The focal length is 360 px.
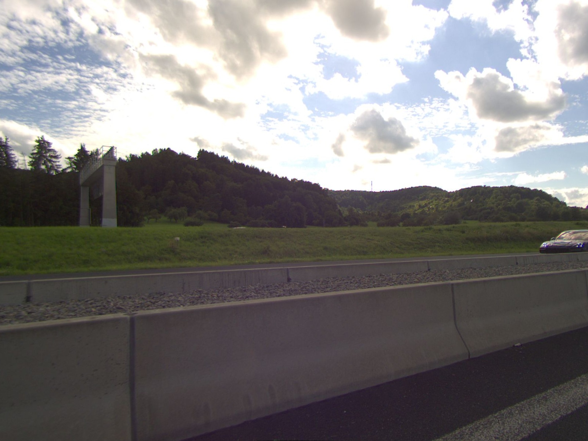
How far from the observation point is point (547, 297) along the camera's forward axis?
17.7 ft

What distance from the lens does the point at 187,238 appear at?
24.8 metres

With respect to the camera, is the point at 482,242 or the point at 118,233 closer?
the point at 118,233

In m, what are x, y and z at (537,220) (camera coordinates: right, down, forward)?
(39.33, 0.05, 58.16)

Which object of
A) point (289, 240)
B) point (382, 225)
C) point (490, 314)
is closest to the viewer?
point (490, 314)

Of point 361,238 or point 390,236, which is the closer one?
point 361,238

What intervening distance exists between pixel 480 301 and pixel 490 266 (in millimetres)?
3800

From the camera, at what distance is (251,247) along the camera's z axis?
2411 centimetres

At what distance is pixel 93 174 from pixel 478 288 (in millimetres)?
44002

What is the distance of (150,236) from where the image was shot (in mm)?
23541

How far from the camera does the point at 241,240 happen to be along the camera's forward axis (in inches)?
1013

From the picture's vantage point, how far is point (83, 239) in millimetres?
21395

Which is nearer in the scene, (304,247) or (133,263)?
(133,263)

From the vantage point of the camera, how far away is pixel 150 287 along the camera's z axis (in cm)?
496

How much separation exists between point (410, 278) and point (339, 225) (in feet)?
113

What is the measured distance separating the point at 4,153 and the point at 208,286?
82.4 metres

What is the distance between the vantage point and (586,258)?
10.6m

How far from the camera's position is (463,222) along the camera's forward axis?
45970 mm

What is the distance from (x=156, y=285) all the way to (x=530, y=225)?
5515cm

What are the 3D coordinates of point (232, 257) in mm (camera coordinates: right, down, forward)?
(-3719, 2113, 21701)

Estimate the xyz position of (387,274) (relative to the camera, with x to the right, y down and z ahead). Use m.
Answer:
(1.61, 0.90, 6.19)

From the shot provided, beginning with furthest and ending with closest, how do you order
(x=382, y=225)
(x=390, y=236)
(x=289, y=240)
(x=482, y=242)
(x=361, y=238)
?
(x=382, y=225), (x=482, y=242), (x=390, y=236), (x=361, y=238), (x=289, y=240)

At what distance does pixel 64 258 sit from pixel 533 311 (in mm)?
19660
